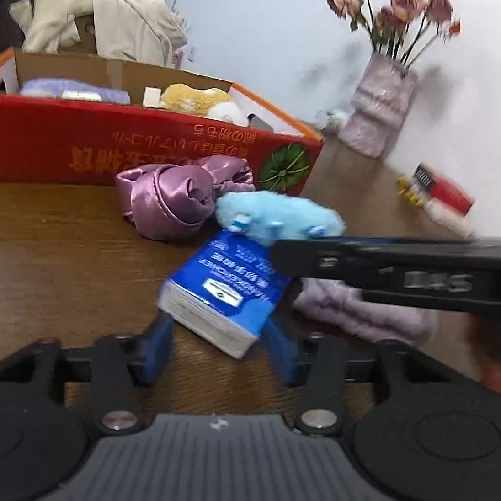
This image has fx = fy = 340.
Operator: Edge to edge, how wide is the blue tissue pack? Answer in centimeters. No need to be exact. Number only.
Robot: 5
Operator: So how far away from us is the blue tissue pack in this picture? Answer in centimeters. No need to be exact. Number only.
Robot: 17
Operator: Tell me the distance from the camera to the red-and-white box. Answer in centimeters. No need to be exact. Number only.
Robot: 54
